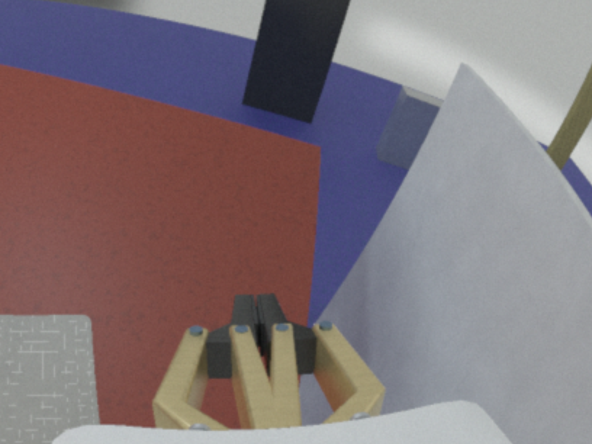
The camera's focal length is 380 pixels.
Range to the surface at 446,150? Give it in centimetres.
70.8cm.

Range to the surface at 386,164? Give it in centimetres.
268.3cm.

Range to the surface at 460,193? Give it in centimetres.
62.0cm.

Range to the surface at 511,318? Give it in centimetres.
41.3cm.

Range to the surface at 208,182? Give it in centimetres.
64.6cm.

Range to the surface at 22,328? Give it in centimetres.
35.3cm.

